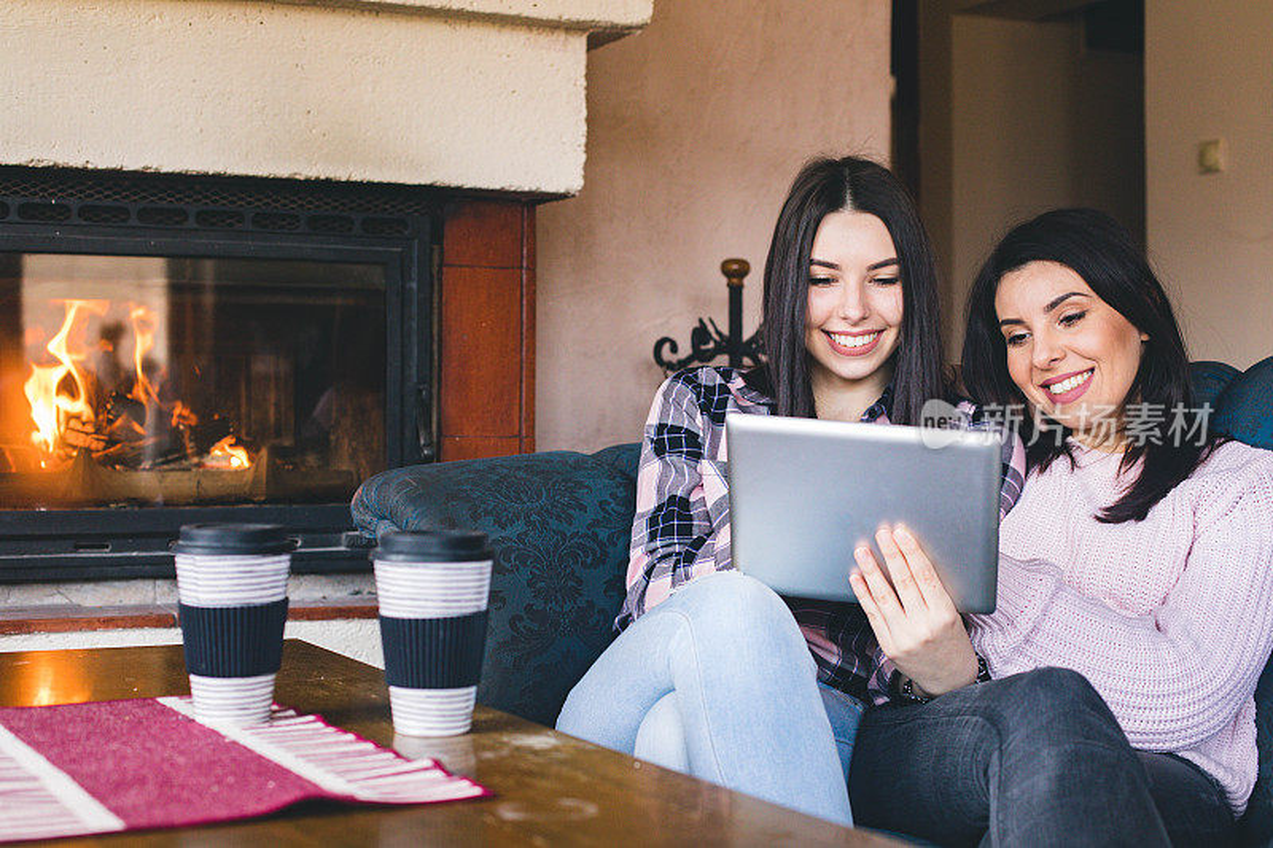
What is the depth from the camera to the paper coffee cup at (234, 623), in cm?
92.9
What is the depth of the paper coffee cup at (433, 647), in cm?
89.7
